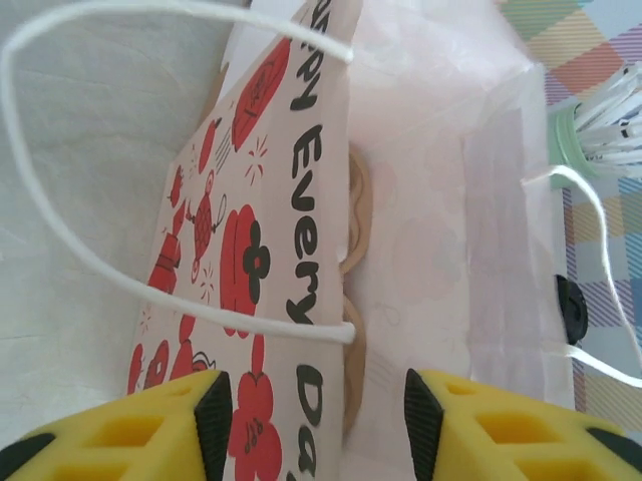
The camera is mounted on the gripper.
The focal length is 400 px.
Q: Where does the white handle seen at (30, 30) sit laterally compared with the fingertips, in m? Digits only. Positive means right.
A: -0.220
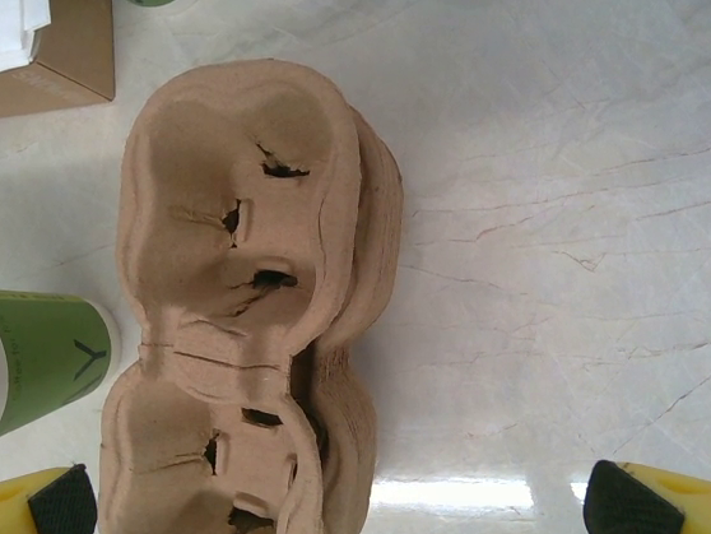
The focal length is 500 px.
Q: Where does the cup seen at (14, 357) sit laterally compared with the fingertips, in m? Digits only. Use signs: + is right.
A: -0.142
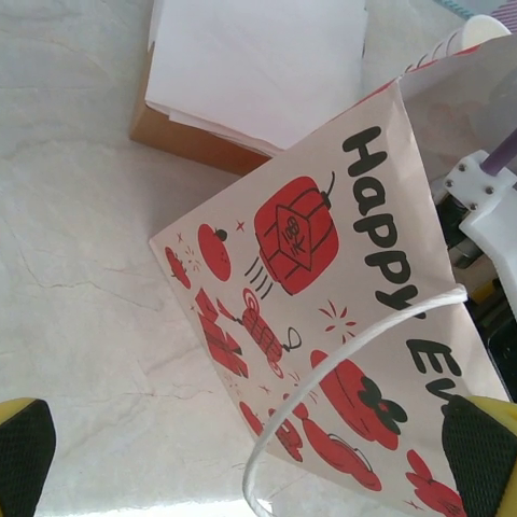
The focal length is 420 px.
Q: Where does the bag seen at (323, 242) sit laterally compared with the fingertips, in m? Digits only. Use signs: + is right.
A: 0.032
